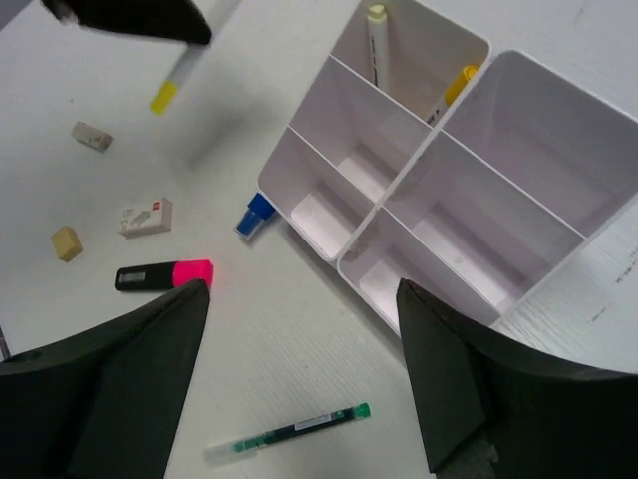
**Please report the distance between the lens and the green pen at (226, 453).**
About 31.6 cm

**Which way must you shift to be aligned with the pink highlighter at (162, 276): left or right?**
Left

**Forward gap along the approach axis between gripper tips and the pink highlighter at (162, 276)?**
About 12.6 cm

**to reach the green pen at (226, 453) do the jaws go right? Yes or no?**
No

